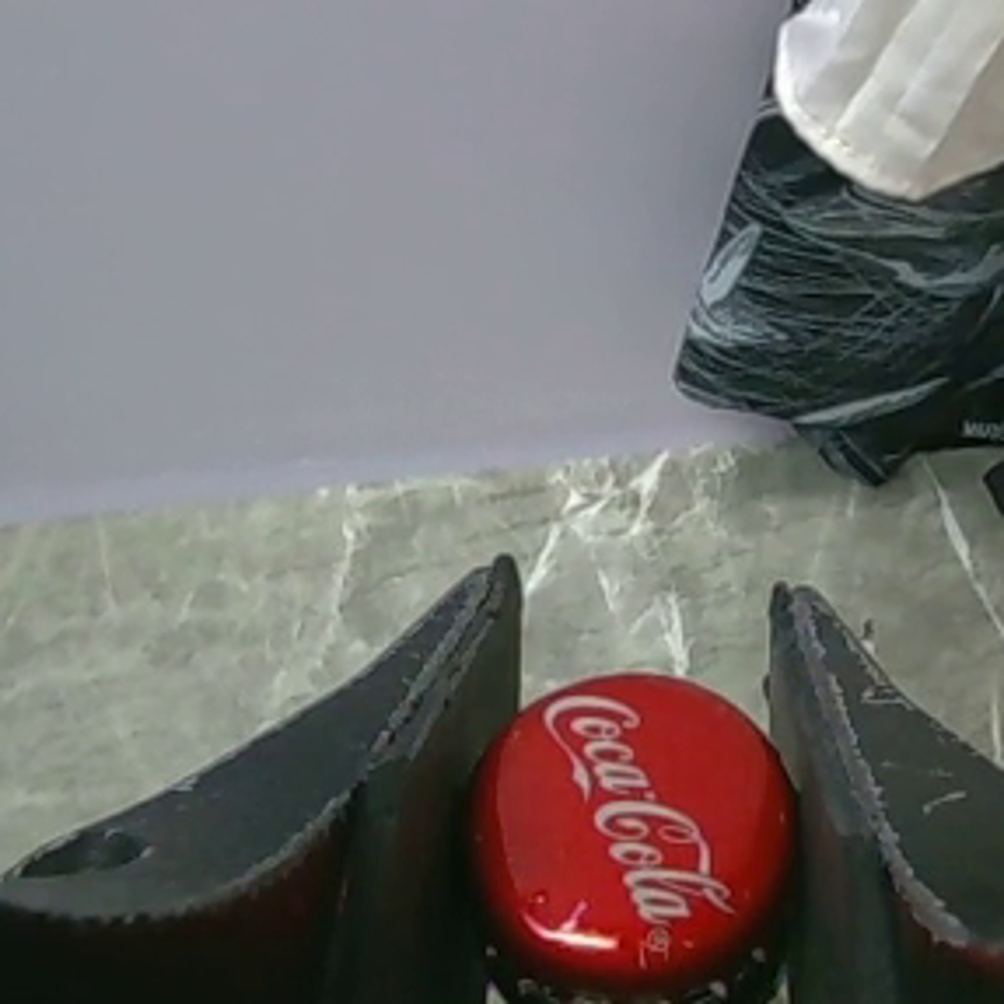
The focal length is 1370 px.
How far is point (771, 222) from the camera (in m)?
0.377
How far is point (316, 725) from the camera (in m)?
0.098
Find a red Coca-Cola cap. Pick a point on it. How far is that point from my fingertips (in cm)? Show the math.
Where the fingertips would meet: pixel (650, 609), depth ≈ 14.9 cm
Red Coca-Cola cap: pixel (627, 806), depth ≈ 10.8 cm
Forward = object depth - fingertip depth = 10.8 - 14.9 = -4.1 cm
Right of the fingertips ≈ 0.0 cm
Down from the fingertips ≈ 1.1 cm
Total distance = √(forward² + right² + down²) = √((-4.1)² + 0.0² + 1.1²) = 4.2 cm
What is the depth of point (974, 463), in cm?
47.2
